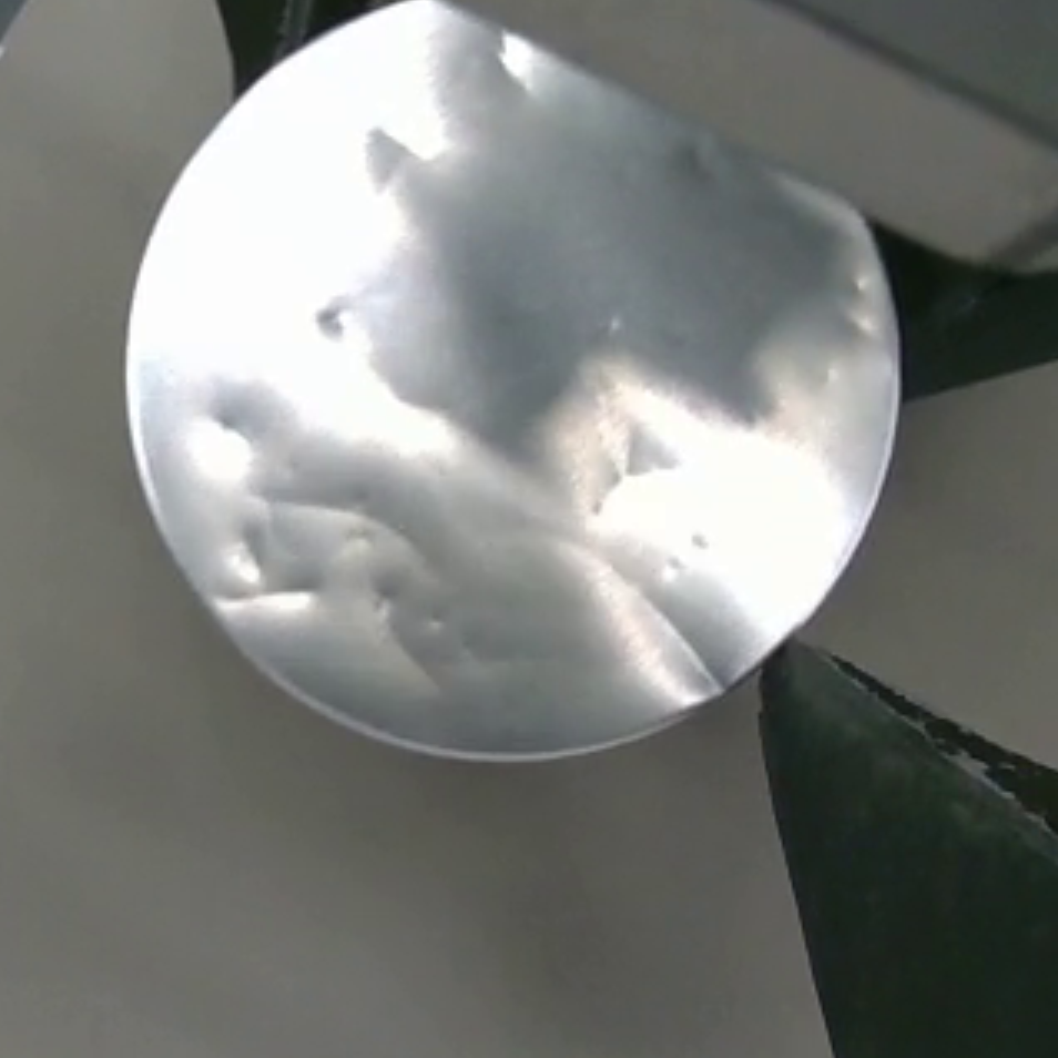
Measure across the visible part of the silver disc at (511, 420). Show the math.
True span ≈ 8.1 cm
Edges: (152, 240), (833, 581)
Span in the image = sqrt((833 - 152)^2 + (581 - 240)^2) = 762 px
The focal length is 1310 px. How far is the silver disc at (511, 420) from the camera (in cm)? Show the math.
Distance = focal length * true span / span in the image = 1310 * 8.1 / 762 = 13.9 cm
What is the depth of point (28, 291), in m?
0.20
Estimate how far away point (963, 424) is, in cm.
20.4
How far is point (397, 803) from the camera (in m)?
0.21
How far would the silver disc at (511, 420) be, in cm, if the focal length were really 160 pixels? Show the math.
Distance = focal length * true span / span in the image = 160 * 8.1 / 762 = 1.7 cm
